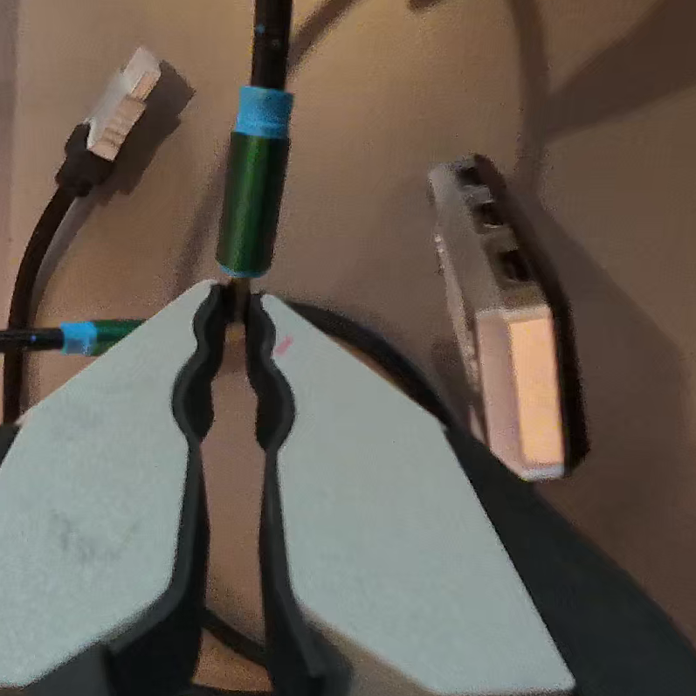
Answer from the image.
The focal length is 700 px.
measured depth of the silver switch at 502,313 - 135 mm
depth to the pale connector at 122,101 - 228 mm
sensor-to-green HDMI plug at 252,197 distance - 124 mm
point 547,324 compared to point 160,369, nearer - point 160,369
distant one of point 352,255, point 90,665 - point 352,255
point 485,363 distance to camera - 140 mm
depth to point 135,615 - 67 mm
